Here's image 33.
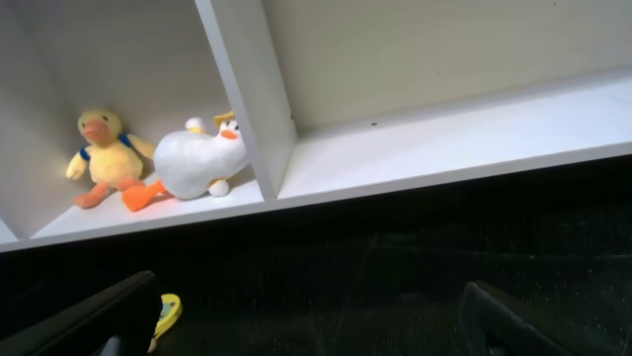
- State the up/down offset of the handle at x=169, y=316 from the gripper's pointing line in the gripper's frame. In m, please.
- 0.198m down
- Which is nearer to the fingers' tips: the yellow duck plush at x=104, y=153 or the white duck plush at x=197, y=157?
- the white duck plush
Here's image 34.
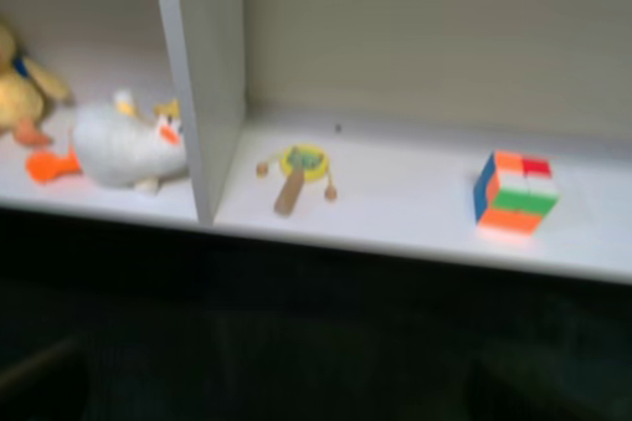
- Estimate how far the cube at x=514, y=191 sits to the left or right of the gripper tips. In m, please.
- 0.197m right
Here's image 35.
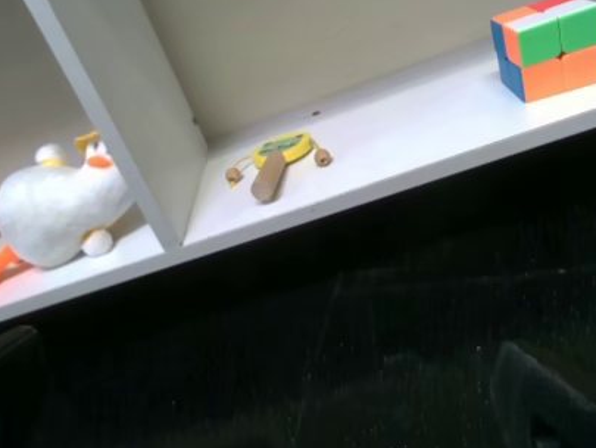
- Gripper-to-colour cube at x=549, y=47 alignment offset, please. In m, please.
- 0.170m right / 0.010m up
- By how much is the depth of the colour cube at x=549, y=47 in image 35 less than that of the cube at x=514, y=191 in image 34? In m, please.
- 0.047m
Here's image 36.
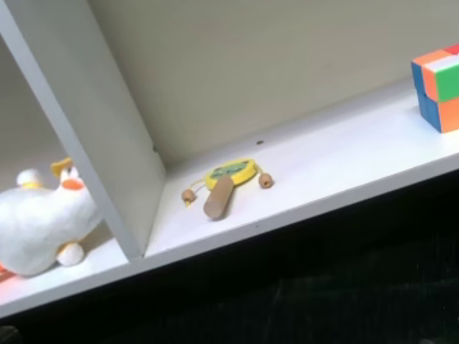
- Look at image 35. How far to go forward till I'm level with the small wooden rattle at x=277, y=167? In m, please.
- 0.255m
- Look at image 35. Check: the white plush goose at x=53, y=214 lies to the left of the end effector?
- yep
